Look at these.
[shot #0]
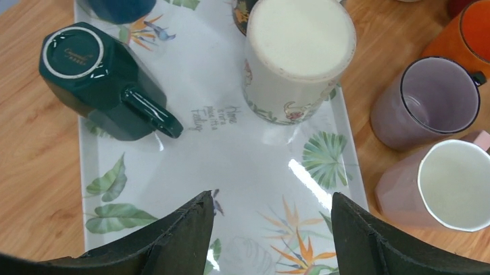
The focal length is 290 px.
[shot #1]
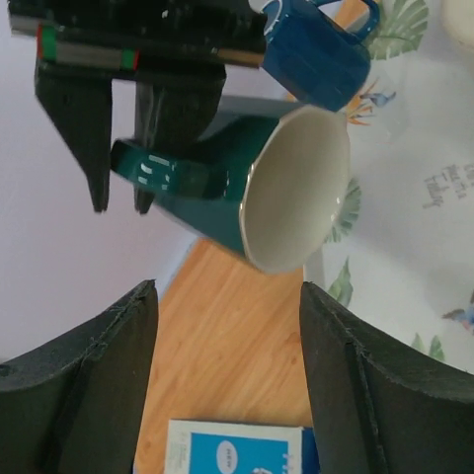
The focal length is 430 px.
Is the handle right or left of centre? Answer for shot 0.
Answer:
left
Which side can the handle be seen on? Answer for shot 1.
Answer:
left
